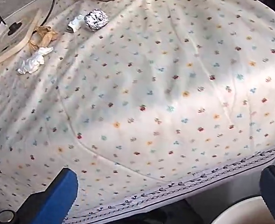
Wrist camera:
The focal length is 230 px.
Q1. please estimate depth for the surface at (32, 97)
Answer in m. Roughly is fine.
A1. 0.38 m.

Q2. Need to know how much deeper the surface at (210, 69) is than the surface at (274, 199). Answer in m. Roughly is fine.
A2. 0.19 m.

Q3. How far into the scene is the surface at (253, 110), counting from the camera? Answer in m. Roughly is fine.
A3. 0.27 m.

Q4. Length of the straight line joining the surface at (274, 199) and the surface at (265, 29)? Answer in m. Roughly is fine.
A4. 0.27 m.

